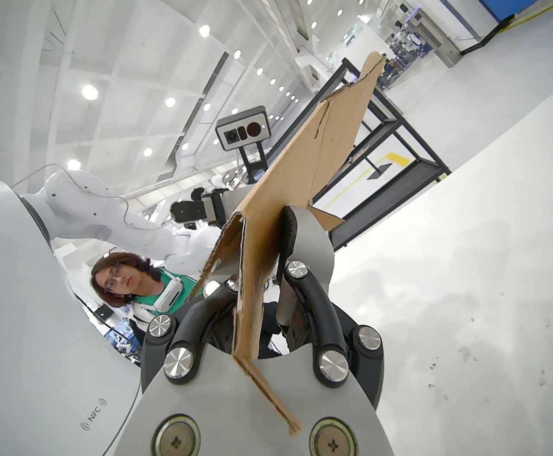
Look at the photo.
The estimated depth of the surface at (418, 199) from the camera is 42 centimeters.
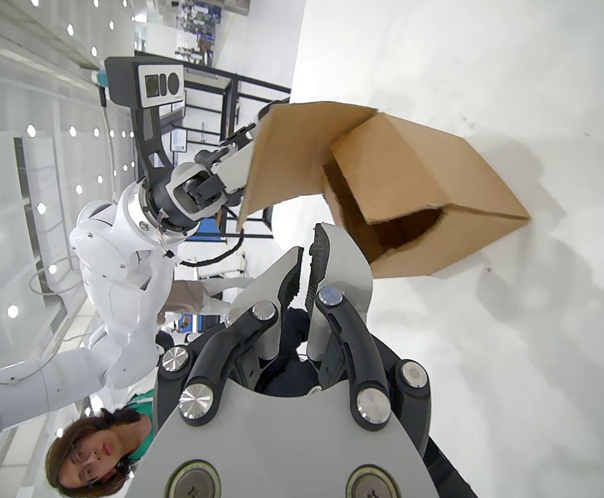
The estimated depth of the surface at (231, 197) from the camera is 19 centimeters.
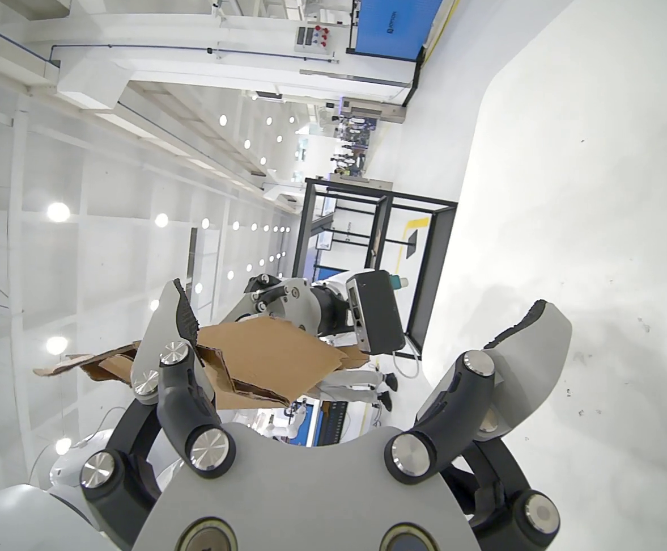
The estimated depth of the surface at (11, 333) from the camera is 228 centimeters.
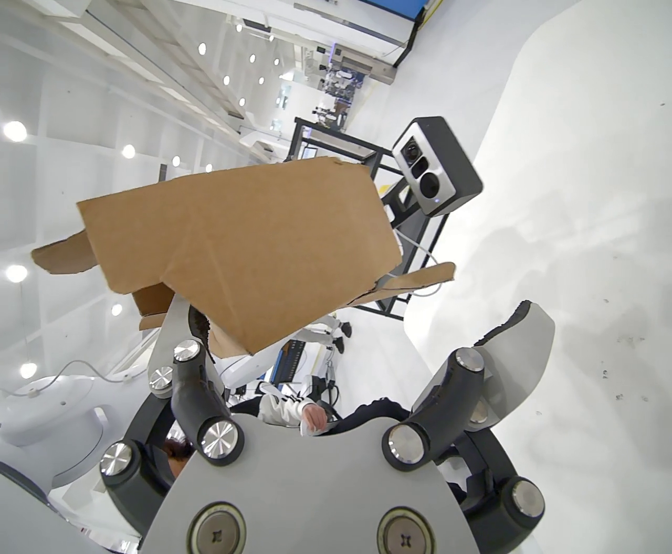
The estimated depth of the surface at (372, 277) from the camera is 14 centimeters.
